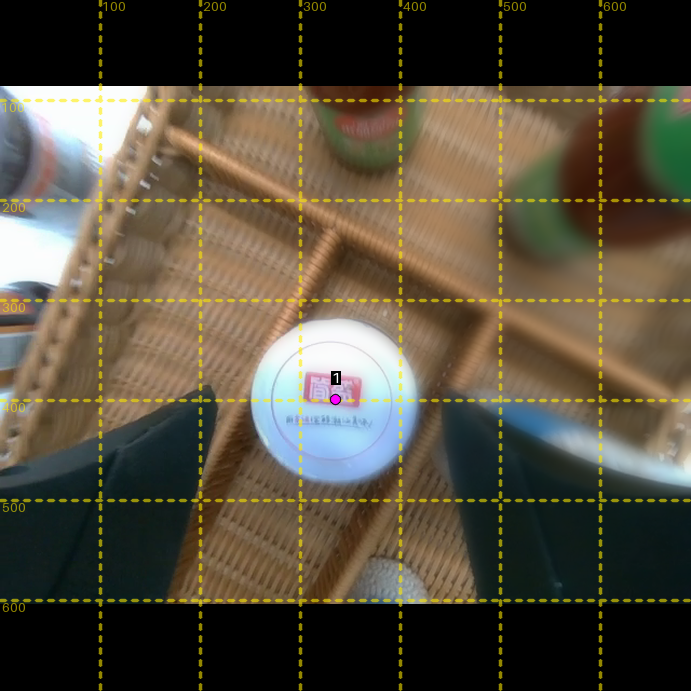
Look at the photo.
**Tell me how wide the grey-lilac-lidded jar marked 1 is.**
6.0 cm

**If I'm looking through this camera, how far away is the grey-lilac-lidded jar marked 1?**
15.3 cm

